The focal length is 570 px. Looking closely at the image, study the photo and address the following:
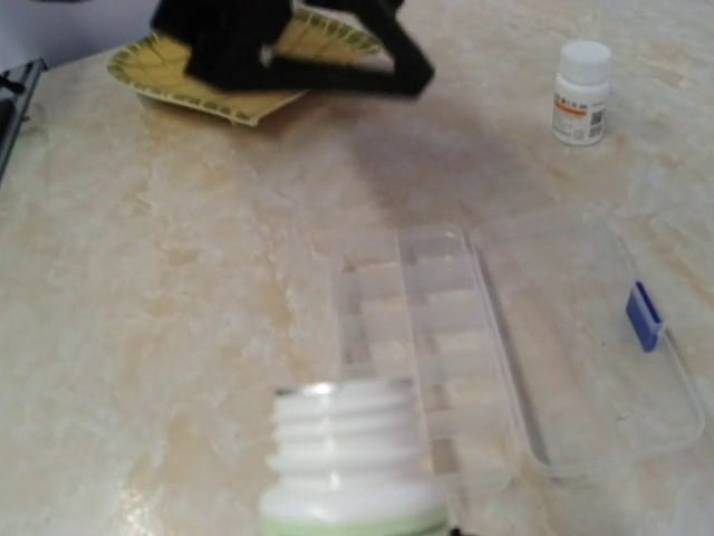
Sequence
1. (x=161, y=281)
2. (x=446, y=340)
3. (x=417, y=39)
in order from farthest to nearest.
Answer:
(x=417, y=39), (x=161, y=281), (x=446, y=340)

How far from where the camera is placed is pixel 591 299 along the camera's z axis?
25.0 cm

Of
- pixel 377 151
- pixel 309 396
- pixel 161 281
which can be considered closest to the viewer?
pixel 309 396

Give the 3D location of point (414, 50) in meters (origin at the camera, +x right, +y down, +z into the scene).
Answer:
(0.023, -0.079, 0.199)

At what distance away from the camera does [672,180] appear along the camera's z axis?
0.30m

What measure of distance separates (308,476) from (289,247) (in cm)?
22.7

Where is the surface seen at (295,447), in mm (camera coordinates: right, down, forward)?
(-8, 26, 81)

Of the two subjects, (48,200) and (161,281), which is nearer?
(161,281)

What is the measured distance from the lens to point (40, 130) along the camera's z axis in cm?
45.3

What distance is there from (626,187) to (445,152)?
110mm

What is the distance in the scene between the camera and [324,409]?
0.259ft

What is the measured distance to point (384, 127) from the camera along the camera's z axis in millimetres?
375

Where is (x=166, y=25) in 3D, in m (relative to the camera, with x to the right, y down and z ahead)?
(-0.065, -0.086, 0.187)

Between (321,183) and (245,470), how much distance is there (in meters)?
0.18

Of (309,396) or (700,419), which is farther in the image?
(700,419)

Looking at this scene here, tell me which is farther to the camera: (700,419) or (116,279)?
(116,279)

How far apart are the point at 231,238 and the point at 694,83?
355mm

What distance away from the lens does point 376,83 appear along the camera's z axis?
20.4 cm

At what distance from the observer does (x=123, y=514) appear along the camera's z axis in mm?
202

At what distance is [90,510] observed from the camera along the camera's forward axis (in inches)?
8.02

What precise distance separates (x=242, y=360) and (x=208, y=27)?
0.460 feet

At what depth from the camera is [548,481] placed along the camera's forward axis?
193 millimetres

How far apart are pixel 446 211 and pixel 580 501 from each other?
0.17 m
